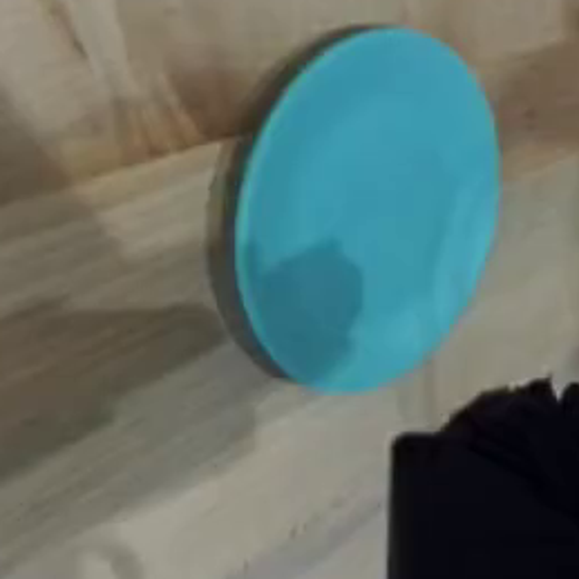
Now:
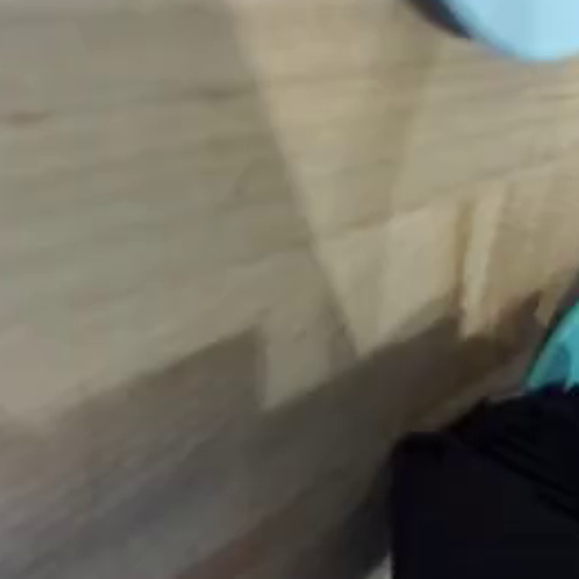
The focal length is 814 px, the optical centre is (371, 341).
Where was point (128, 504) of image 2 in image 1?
out of view
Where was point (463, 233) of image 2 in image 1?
[53, 1]
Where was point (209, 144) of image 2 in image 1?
out of view
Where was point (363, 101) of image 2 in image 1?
out of view
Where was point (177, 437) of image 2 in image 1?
out of view
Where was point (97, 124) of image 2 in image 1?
out of view
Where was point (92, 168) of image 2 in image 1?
out of view
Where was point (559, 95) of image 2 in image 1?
out of view
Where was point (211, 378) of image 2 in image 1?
out of view
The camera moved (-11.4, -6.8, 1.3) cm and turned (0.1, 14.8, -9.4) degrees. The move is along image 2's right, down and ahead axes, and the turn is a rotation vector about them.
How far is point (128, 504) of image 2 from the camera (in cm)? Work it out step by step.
Match in image 1: out of view, so can't triangulate
Depth by eye ≈ 9.8 cm
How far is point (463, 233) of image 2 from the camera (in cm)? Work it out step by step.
Match in image 1: (53, 1)
Lens distortion: small
Corrected for the turn = (53, 1) rotated by (-0.1, -14.8, 9.4) degrees = (-148, -118)
Parallax in x = -148 - 463 = -611 px
Pixels from centre = -148 - 371 = -519 px
Depth = (focal length × move right - pixels from centre × move ahead) / parallax = (814 × (-11.4) - (-519) × 1.3) / (-611) = (-9279.6 - (-674.7)) / (-611) = -8604.9 / (-611) = 14.1 cm
